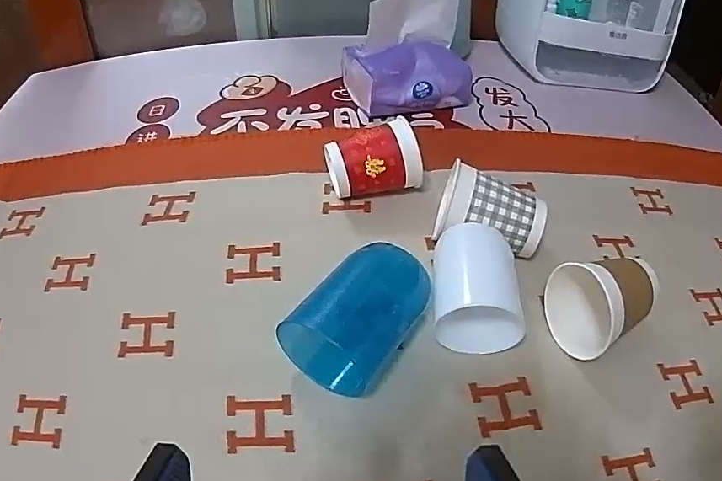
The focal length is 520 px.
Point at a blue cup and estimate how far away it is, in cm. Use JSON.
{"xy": [350, 328], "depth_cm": 34.5}
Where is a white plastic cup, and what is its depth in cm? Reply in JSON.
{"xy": [476, 294], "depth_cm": 35.2}
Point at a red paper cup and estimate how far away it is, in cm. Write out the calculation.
Position in the image: (377, 161)
Endpoints: (327, 168), (419, 150)
Span in the image = √((419 − 327)² + (168 − 150)²) = 94 px
Real span ≈ 8.5 cm
Distance from the camera = focal length × real span ÷ span in the image = 520 × 8.5 ÷ 94 = 47.0 cm
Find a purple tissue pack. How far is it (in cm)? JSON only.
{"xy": [410, 77], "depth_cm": 56.3}
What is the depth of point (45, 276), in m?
0.440
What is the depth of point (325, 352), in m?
0.369
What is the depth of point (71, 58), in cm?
73.7
